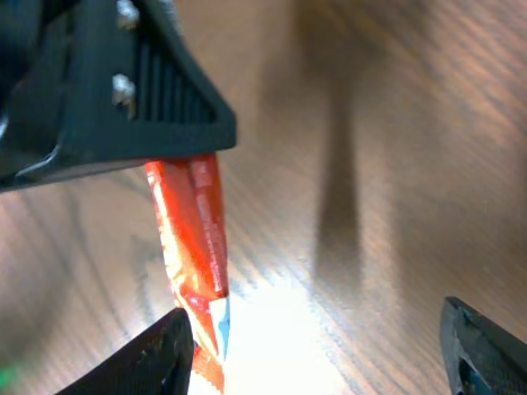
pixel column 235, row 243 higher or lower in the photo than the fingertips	Higher
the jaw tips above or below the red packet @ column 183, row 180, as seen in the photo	Below
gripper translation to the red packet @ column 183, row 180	Left 0.042 m; up 0.026 m; forward 0.044 m
